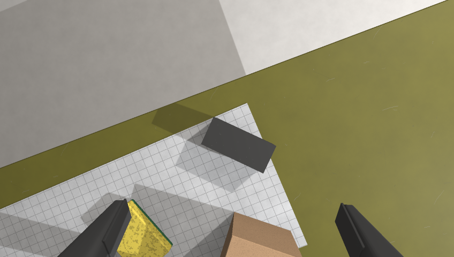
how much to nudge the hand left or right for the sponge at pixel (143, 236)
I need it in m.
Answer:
left: 0.153 meters
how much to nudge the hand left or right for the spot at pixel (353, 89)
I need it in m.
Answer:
right: 0.208 meters
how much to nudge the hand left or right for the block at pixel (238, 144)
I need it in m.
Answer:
right: 0.009 meters
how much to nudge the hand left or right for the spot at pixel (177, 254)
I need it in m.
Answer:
left: 0.098 meters
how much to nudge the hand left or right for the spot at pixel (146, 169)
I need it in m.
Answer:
left: 0.157 meters
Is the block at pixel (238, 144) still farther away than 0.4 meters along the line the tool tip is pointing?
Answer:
no
